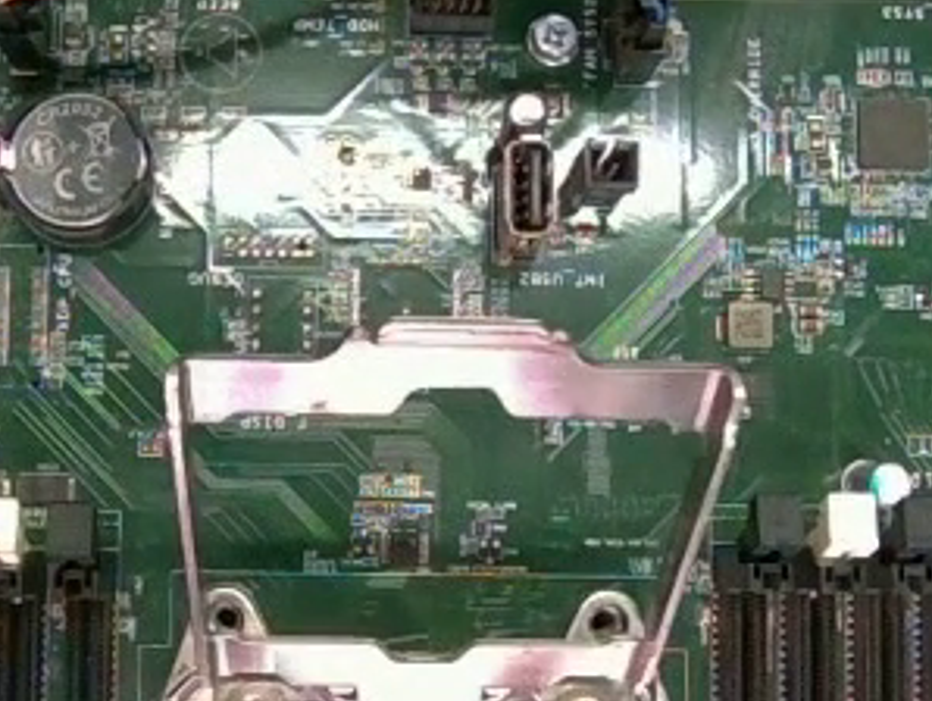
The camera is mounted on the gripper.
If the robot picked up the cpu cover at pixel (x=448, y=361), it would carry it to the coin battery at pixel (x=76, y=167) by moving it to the left in the frame.
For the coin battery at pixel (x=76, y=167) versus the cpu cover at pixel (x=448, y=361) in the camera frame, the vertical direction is up.
